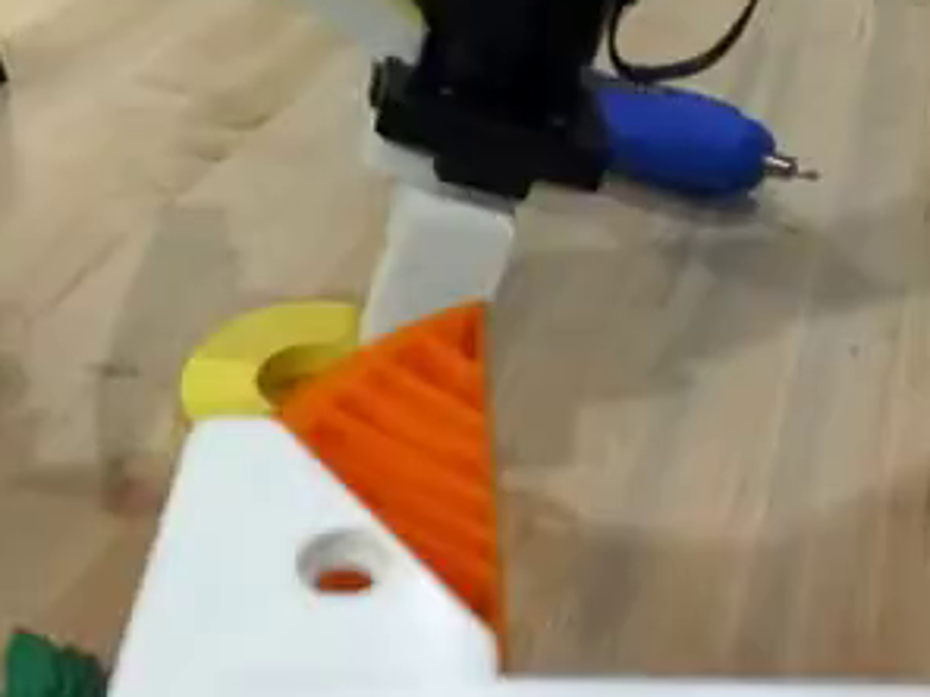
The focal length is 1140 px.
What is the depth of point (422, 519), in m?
0.158
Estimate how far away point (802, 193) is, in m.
0.554
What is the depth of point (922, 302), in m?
0.485
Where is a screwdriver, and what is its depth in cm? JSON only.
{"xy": [695, 149], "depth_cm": 52.0}
